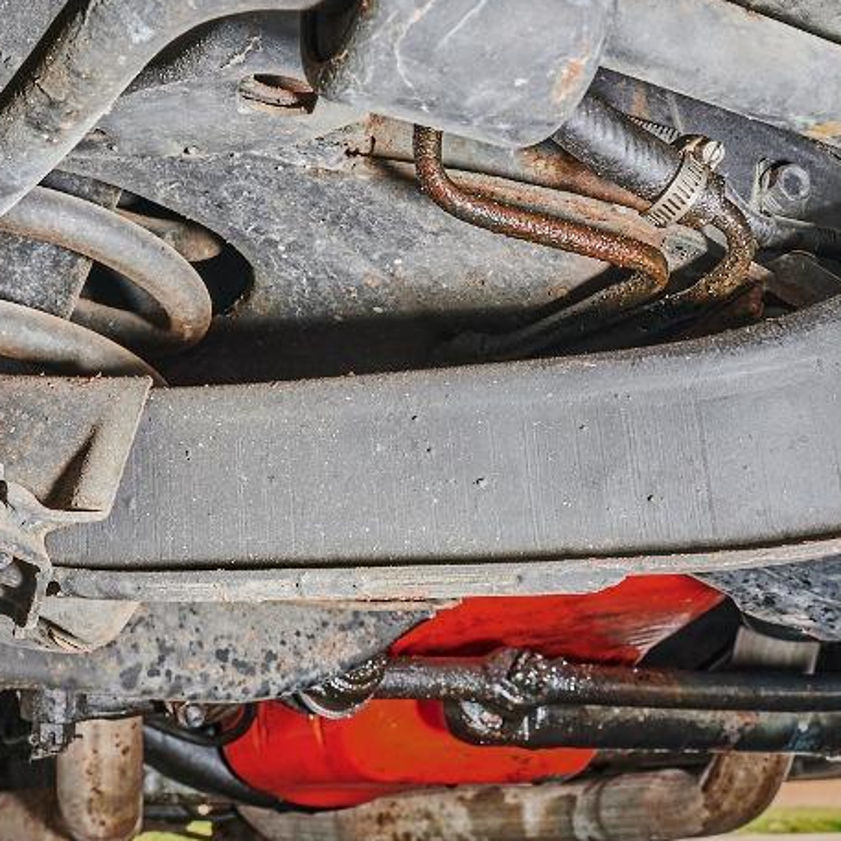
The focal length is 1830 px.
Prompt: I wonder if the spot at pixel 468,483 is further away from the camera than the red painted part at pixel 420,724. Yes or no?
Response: No

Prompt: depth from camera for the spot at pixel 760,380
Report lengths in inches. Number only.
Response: 19.1

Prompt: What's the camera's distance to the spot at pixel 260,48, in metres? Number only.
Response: 0.435

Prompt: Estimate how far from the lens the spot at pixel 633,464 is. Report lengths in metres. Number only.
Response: 0.493

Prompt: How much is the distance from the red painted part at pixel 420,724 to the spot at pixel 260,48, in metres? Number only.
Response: 0.588

